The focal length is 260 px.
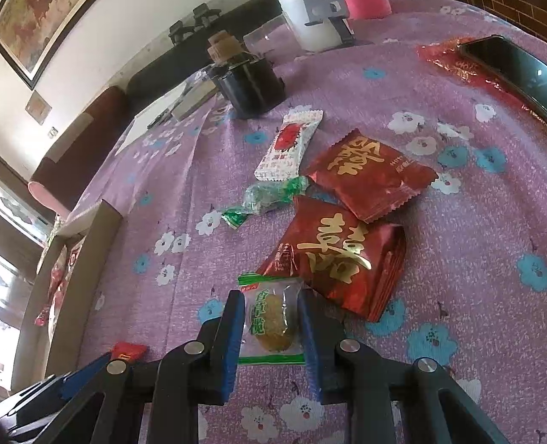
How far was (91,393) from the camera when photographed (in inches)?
1.90

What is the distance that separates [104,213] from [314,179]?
253mm

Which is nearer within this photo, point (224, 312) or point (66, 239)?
point (224, 312)

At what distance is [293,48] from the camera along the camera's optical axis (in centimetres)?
35.9

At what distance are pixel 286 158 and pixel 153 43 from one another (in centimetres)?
179.0

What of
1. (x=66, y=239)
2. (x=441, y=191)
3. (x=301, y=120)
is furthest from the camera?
(x=66, y=239)

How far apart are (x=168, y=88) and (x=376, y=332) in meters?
1.67

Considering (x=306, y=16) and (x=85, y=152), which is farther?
(x=85, y=152)

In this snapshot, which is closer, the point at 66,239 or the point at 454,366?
the point at 454,366

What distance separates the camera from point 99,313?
0.688 feet

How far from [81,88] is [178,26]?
104.0 centimetres

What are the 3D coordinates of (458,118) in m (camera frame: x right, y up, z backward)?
(0.131, 0.074, -0.140)

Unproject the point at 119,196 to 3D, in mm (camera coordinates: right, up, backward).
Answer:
(-231, 40, -344)

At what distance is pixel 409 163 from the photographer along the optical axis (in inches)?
5.00

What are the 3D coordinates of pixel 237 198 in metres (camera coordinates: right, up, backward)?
(-0.028, 0.018, -0.203)

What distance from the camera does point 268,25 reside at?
0.33 metres

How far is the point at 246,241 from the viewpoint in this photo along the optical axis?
172 millimetres

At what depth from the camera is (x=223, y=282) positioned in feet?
0.53

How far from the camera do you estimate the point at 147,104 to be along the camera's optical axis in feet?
4.68

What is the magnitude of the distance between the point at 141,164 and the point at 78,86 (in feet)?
6.65

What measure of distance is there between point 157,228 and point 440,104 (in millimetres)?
270

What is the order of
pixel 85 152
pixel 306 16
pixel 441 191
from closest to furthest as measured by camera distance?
pixel 441 191 → pixel 306 16 → pixel 85 152

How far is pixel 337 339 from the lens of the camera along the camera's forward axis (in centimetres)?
8.1
